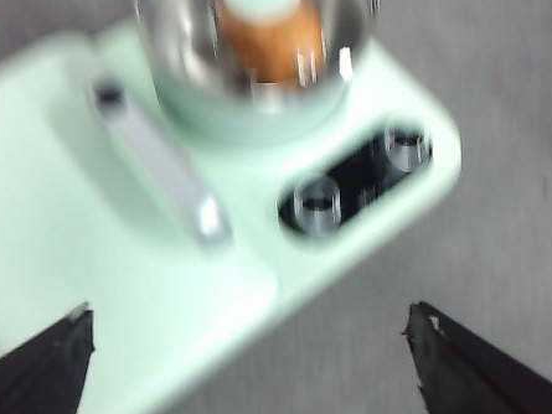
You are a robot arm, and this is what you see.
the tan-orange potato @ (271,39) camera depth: 35.1 cm.
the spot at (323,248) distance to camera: 39.9 cm.
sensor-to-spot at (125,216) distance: 36.5 cm.
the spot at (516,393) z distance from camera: 8.6 cm.
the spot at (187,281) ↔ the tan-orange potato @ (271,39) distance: 16.2 cm.
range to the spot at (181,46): 37.7 cm.
